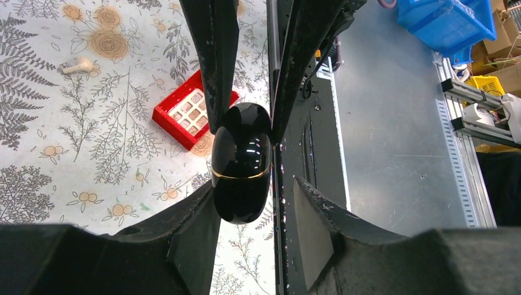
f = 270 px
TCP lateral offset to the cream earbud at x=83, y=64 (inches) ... left by 8
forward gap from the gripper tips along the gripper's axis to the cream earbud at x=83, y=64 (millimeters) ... 193
